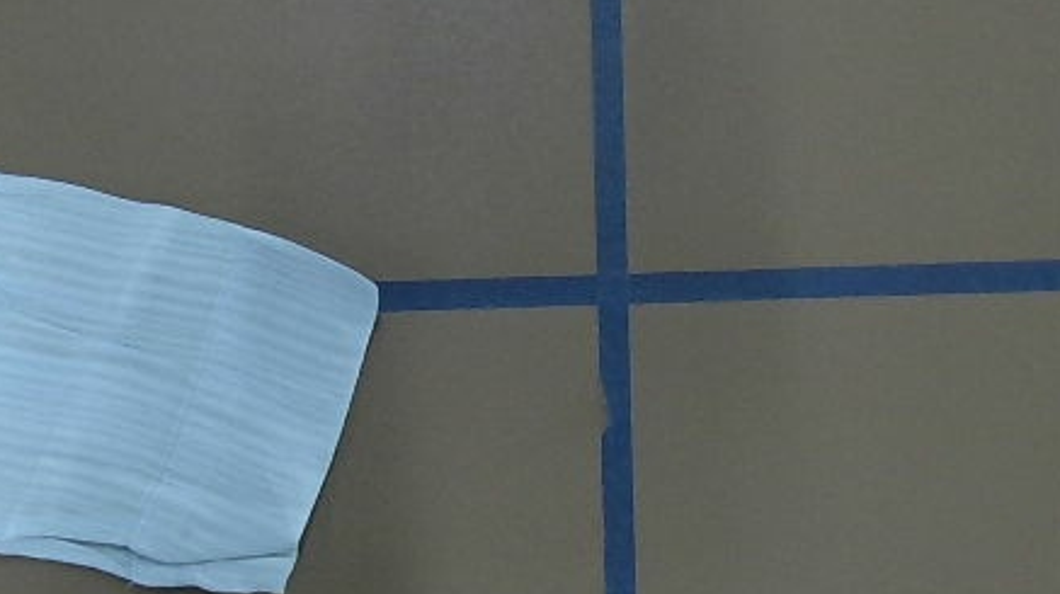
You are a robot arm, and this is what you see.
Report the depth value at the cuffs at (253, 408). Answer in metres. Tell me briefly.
The distance from the camera to the cuffs at (253, 408) is 0.362 metres.
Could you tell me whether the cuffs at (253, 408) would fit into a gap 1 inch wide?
nope
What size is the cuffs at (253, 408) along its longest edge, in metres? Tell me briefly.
The estimated length of the cuffs at (253, 408) is 0.111 metres.
